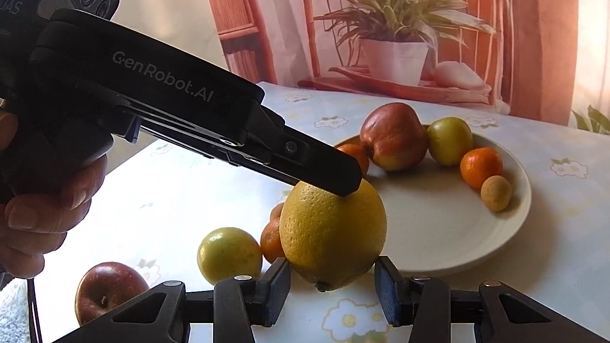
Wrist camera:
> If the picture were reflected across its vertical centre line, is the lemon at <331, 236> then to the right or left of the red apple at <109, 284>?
left
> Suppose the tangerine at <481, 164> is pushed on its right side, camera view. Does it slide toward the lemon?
yes
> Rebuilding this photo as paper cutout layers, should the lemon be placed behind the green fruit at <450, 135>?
no
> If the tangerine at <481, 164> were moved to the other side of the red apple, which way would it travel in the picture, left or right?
left
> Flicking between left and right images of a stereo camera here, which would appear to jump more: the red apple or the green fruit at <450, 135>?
the red apple
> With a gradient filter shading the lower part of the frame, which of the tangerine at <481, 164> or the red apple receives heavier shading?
the red apple
